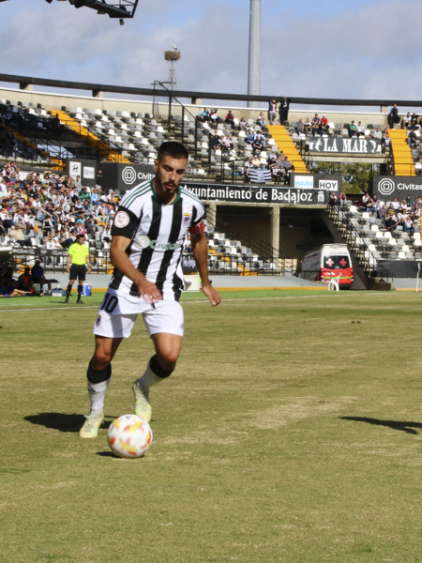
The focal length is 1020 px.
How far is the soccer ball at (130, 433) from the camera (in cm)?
674.6
